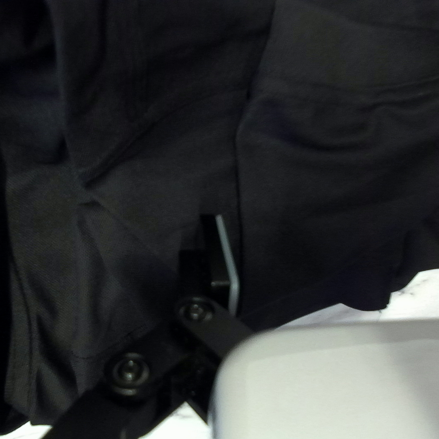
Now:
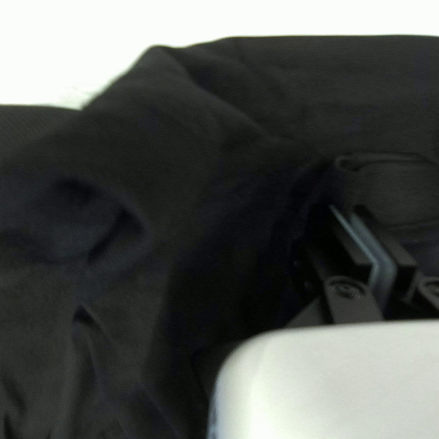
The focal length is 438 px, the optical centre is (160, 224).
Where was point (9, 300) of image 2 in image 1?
[23, 203]
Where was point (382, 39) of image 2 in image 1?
out of view
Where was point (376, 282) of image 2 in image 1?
on the gripper
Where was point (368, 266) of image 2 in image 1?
on the gripper
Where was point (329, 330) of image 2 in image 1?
on the gripper
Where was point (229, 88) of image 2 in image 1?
out of view
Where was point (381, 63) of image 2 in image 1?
out of view
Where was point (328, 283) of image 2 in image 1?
on the gripper
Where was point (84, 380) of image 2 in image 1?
[100, 273]
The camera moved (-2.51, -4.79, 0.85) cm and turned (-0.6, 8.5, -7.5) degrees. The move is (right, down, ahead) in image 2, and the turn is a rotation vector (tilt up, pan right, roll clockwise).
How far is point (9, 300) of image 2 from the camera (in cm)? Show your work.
In image 1: (23, 203)
Lens distortion: small
With the camera's turn undone = (23, 203) rotated by (0.6, -8.5, 7.5) degrees = (-48, 174)
Disparity in y = 174 − 300 = -126 px
Pixels from centre = 174 − 224 = -50 px
Depth = (focal length × move down − pixels from centre × move ahead) ÷ disparity = (438 × (-4.79) − (-50) × 0.85) ÷ (-126) = (-2098.02 − (-42.5)) ÷ (-126) = -2055.52 ÷ (-126) = 16.3 cm
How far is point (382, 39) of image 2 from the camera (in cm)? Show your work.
In image 1: out of view, so can't triangulate
Depth by eye ≈ 16.3 cm
